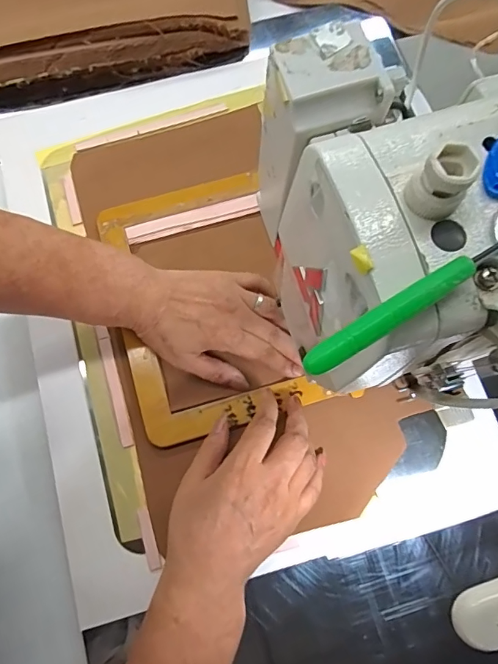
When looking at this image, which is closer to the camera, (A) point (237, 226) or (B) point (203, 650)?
(B) point (203, 650)

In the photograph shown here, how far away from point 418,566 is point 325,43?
38.0cm

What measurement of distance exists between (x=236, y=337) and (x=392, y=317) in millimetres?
234

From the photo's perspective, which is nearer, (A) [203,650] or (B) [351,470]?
(A) [203,650]

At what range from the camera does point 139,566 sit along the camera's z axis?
376mm

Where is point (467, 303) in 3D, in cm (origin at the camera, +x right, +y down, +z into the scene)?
(7.7, -1.0, 16.4)

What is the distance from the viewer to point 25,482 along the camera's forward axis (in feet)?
1.309

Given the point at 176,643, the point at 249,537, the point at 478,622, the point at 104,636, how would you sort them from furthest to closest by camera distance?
1. the point at 104,636
2. the point at 249,537
3. the point at 176,643
4. the point at 478,622

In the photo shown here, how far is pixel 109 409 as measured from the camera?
399mm

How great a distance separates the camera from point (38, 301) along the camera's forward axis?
0.327 meters

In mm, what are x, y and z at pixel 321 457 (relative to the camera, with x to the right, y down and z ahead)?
(61, 107, 388)

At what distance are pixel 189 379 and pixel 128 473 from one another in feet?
0.312

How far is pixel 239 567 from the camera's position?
316 millimetres

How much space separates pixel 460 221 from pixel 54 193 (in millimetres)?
407

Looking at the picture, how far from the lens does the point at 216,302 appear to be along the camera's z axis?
378 millimetres

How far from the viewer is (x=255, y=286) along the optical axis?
0.404 m

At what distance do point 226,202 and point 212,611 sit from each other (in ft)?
1.152

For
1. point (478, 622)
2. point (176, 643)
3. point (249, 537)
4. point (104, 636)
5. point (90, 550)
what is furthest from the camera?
point (104, 636)

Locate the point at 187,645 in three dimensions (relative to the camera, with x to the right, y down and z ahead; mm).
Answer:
(-40, 200, 286)

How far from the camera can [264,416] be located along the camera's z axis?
0.348m

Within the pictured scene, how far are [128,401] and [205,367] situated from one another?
79 millimetres

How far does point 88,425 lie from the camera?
41.0 centimetres
